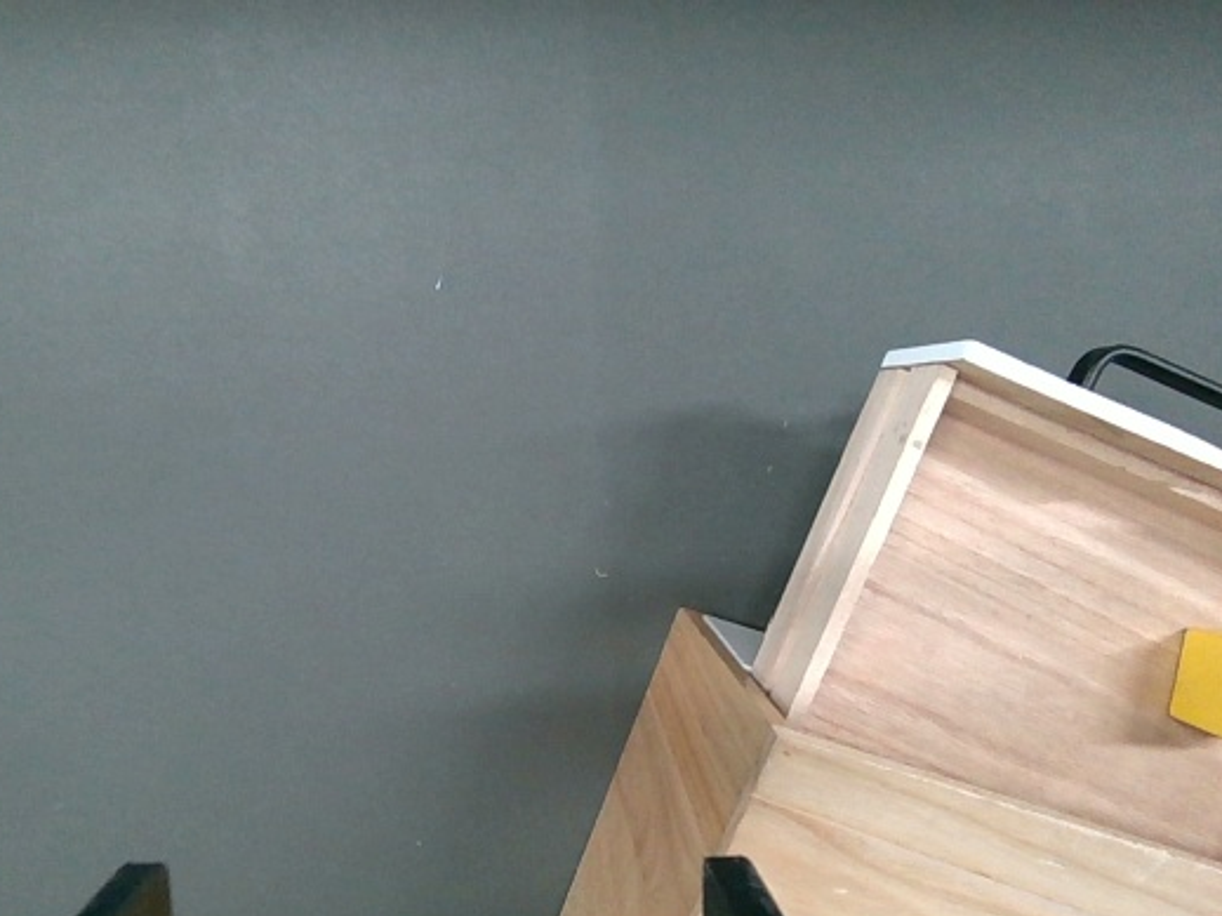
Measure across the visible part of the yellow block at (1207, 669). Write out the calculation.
Real size ≈ 5.0 cm
Edge pixels: (1207, 632), (1207, 731)
Size in the image = 731 - 632 = 99 px
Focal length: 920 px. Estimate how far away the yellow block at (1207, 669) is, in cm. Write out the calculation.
Depth = focal length * real size / size in the image = 920 * 5.0 / 99 = 46.5 cm
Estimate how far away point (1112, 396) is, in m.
0.454
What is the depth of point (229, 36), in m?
0.514
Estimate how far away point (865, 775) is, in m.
0.391
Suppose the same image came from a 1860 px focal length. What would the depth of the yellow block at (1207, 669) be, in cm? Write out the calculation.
Depth = focal length * real size / size in the image = 1860 * 5.0 / 99 = 93.9 cm
